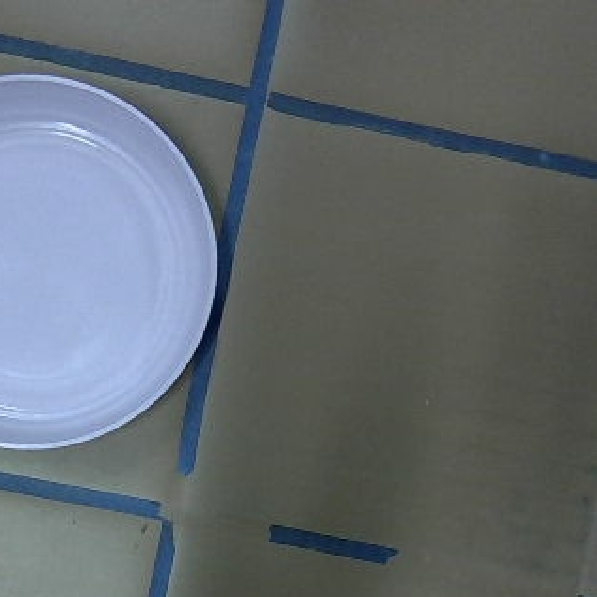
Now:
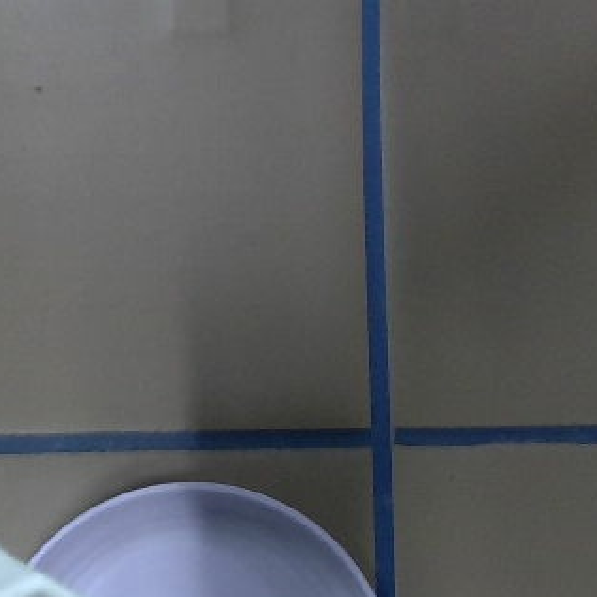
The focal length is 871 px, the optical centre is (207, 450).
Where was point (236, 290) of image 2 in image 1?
out of view
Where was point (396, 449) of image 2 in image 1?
[267, 111]
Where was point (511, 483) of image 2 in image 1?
[363, 165]
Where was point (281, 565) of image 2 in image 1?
[139, 186]
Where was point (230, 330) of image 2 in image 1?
out of view
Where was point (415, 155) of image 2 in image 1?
out of view
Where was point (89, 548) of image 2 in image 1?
out of view
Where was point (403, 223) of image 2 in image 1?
out of view
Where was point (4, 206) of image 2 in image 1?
out of view
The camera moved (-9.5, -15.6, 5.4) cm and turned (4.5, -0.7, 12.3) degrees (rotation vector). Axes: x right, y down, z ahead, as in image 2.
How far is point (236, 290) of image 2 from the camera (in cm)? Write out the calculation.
In image 1: out of view, so can't triangulate
Depth ~ 45.4 cm
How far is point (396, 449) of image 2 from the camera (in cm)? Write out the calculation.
In image 1: (267, 111)
Lens distortion: small
Corrected for the turn = (267, 111) rotated by (-4.5, 0.7, -12.3) degrees = (211, 181)
Shift in y = 181 - 449 = -268 px
Pixels from centre = 181 - 450 = -269 px
Depth = (focal length * move down - pixels from centre * move ahead) / shift = (871 * (-15.6) - (-269) * 5.4) / (-268) = (-13587.6 - (-1452.6)) / (-268) = -12135 / (-268) = 45.3 cm
